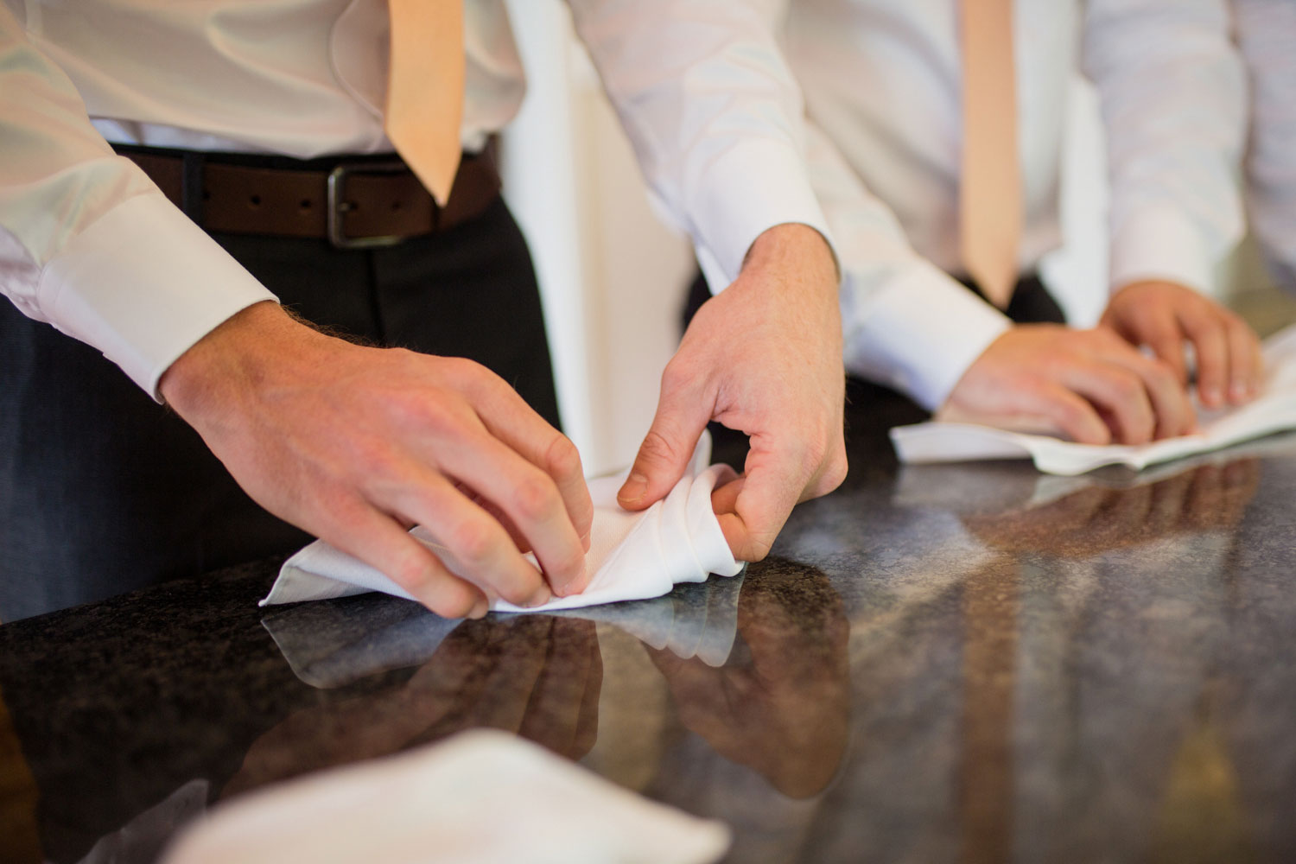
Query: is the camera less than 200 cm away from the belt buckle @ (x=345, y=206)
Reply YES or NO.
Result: YES
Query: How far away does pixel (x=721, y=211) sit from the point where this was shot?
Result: I'd estimate 70.3 cm.
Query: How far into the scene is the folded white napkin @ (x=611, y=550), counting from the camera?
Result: Roughly 53.0 cm from the viewpoint.
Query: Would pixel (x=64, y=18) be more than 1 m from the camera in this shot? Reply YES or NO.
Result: NO
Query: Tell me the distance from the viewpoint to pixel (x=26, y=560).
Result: Close to 64.8 cm.
